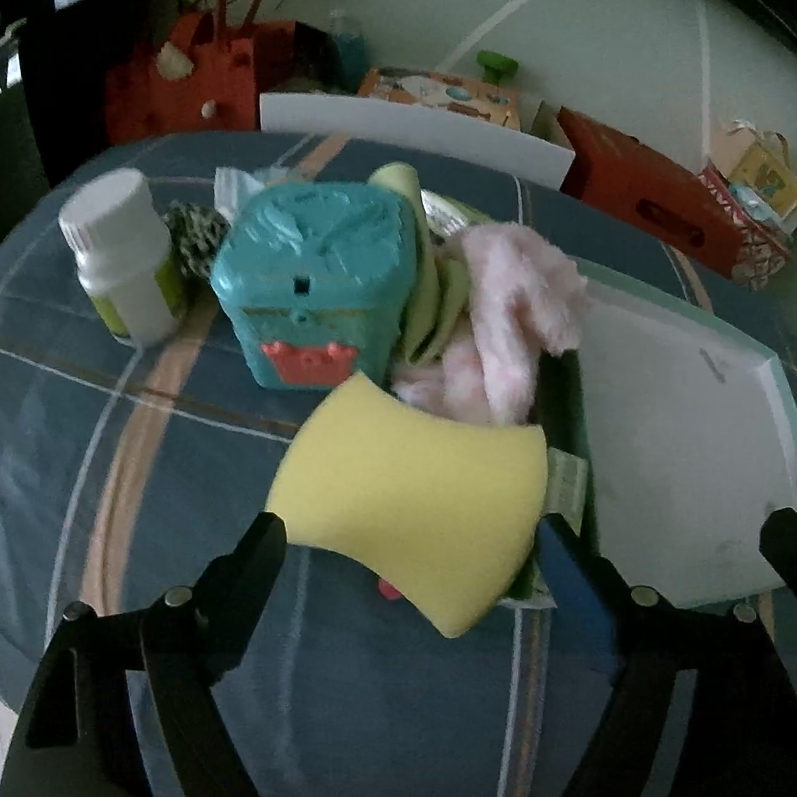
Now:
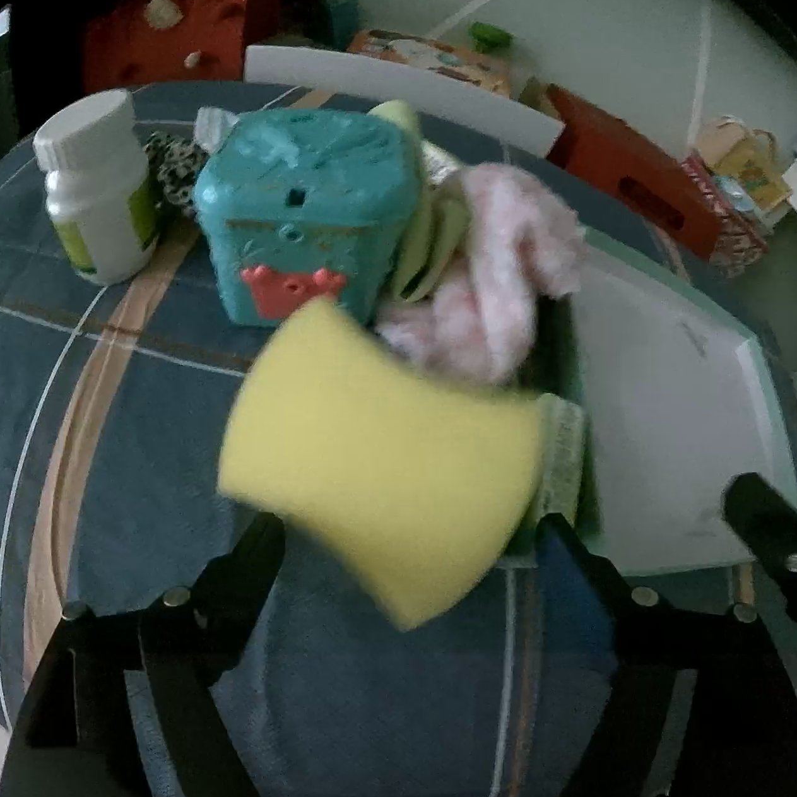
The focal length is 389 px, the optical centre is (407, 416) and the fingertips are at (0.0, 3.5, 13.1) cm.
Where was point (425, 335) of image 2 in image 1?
[436, 395]
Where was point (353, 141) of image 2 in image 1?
[353, 220]
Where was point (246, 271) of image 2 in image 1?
[266, 346]
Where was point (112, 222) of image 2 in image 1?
[142, 296]
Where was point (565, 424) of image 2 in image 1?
[567, 477]
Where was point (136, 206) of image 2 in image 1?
[163, 279]
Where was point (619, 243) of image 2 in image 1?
[631, 278]
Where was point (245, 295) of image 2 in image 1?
[267, 365]
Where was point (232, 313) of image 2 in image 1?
[258, 379]
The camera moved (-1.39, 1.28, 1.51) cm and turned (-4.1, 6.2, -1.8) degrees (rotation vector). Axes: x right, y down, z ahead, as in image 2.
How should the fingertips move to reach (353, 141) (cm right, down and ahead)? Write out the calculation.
Match in image 1: (353, 220)
Lens distortion: too large to triangulate
Estimated depth ≈ 11.6 cm
Right of the camera ≈ -2.0 cm
Down from the camera ≈ -10.1 cm
Offset = (right, down, depth) − fingertips = (-2.0, -10.1, 11.6) − (0.0, 3.5, 13.1) = (-2.0, -13.6, -1.5) cm
Would closing now pinch that exact spot? no
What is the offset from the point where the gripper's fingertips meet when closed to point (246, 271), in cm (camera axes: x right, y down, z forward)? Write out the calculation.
Match in image 1: (266, 346)
Lens distortion: too large to triangulate
Estimated depth ≈ 13.1 cm
Right of the camera ≈ -6.1 cm
Down from the camera ≈ -5.5 cm
Offset = (right, down, depth) − fingertips = (-6.1, -5.5, 13.1) − (0.0, 3.5, 13.1) = (-6.1, -9.0, 0.0) cm
Would closing now pinch that exact spot? no
